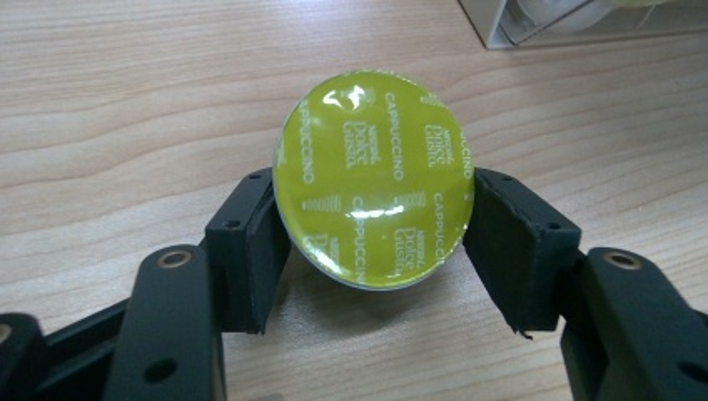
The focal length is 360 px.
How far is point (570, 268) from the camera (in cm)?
6.9
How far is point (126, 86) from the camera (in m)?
0.132
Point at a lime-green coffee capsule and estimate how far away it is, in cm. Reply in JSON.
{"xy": [374, 169], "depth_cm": 7.9}
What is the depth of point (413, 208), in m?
0.081
